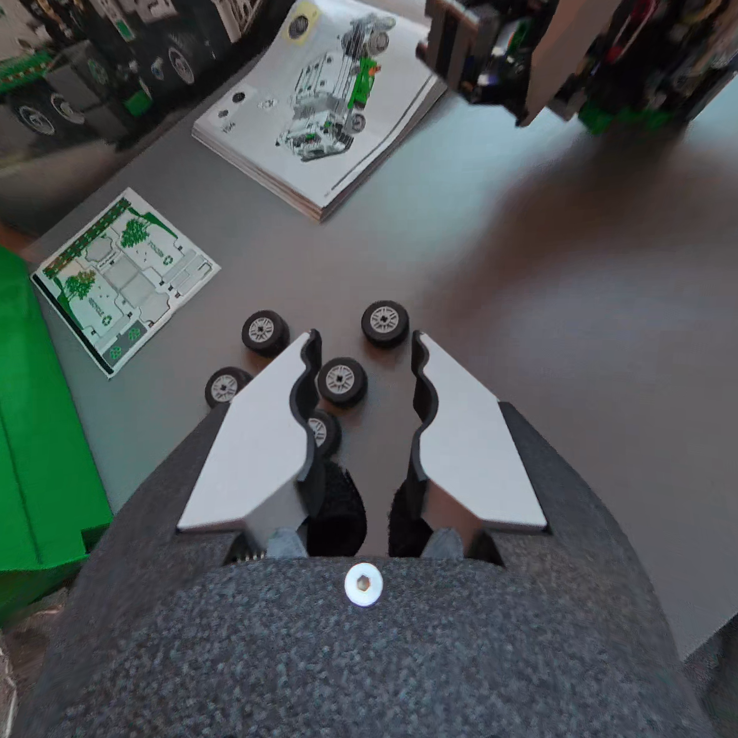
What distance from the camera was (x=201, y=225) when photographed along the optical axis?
0.26 m

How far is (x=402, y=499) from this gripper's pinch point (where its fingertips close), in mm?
94

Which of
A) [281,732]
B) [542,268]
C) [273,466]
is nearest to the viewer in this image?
[281,732]

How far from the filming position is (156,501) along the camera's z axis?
0.07 meters

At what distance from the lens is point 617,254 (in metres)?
0.20

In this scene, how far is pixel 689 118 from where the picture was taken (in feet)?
0.68

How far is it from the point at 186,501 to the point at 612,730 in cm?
7.5

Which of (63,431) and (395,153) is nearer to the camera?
(63,431)

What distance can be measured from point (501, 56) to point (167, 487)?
0.19 metres

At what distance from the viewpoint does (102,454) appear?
216mm

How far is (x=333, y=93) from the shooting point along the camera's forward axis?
26.6 cm

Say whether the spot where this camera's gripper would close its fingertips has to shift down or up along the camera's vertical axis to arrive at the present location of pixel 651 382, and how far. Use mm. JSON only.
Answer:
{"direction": "down", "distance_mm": 22}

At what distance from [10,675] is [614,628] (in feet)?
0.86

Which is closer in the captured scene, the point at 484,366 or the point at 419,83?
the point at 484,366

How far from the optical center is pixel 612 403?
0.17 m

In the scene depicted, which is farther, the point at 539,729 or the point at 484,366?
the point at 484,366

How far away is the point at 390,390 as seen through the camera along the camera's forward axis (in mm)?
196

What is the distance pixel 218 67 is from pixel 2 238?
10.29 inches

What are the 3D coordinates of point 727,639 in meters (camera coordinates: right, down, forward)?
(0.174, 0.131, 0.150)

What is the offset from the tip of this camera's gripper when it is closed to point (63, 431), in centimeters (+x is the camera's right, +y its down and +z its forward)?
(-20.4, 5.6, 5.4)

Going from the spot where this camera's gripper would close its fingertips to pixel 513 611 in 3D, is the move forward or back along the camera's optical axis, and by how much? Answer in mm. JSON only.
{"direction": "back", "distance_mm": 106}

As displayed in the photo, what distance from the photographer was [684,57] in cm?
14.8

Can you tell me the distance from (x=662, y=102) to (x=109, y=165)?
41.8 centimetres

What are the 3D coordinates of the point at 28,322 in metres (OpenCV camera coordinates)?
(-0.262, -0.036, 0.238)

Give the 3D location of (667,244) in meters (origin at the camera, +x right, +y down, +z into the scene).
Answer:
(0.185, -0.077, 0.192)

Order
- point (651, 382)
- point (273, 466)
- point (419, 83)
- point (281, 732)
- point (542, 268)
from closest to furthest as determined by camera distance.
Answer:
point (281, 732), point (273, 466), point (651, 382), point (542, 268), point (419, 83)

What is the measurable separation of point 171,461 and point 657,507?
216 millimetres
